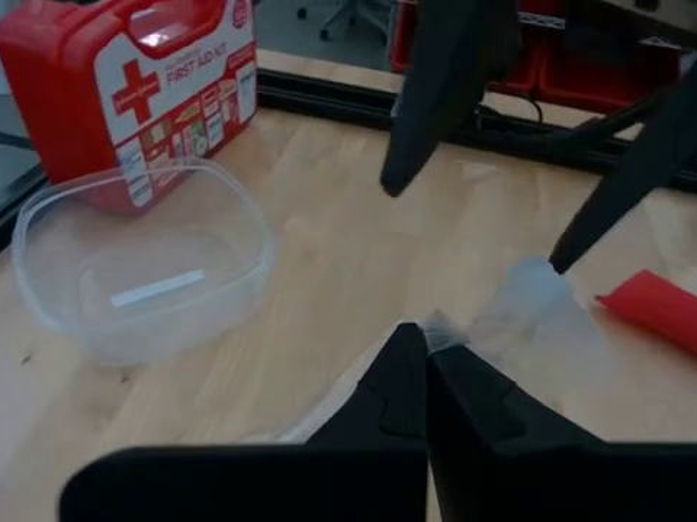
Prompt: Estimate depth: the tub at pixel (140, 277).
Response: 40.2 centimeters.

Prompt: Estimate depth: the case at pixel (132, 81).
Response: 39.0 centimeters.

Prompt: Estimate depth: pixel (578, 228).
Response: 10.4 centimeters.

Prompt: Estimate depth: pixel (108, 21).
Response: 36.1 centimeters.

